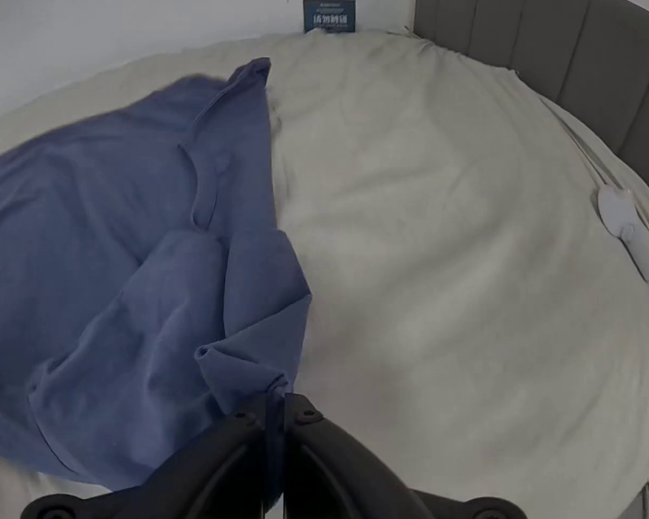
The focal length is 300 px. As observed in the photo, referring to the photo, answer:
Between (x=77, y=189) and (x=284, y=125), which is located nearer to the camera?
(x=77, y=189)

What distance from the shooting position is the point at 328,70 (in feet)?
1.528

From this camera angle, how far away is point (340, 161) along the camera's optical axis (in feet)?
0.950

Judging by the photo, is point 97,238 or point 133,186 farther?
point 133,186

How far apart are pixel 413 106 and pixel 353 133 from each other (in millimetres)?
126

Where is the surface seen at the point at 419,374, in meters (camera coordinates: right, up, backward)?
(0.058, -0.067, -0.169)

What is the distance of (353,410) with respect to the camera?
155mm

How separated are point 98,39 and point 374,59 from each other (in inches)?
34.37

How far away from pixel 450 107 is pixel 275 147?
27.0cm

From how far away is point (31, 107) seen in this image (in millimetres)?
495

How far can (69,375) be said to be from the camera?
0.132 m

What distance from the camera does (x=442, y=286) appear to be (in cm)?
20.8

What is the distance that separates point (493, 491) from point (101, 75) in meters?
1.045

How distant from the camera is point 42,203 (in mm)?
210

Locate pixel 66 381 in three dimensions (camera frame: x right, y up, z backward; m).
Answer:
(-0.156, -0.075, -0.130)

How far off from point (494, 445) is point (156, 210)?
0.290 m

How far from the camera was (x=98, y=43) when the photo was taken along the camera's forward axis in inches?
24.83

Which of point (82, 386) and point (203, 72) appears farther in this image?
point (203, 72)

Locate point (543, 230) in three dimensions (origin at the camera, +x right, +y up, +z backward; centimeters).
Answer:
(21.5, 2.9, -25.2)

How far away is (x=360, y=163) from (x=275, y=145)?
9.0 cm

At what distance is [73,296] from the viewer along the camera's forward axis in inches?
6.72

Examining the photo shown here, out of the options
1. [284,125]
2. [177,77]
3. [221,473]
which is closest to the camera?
[221,473]

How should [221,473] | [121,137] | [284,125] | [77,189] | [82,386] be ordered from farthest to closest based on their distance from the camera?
[284,125] → [121,137] → [77,189] → [82,386] → [221,473]
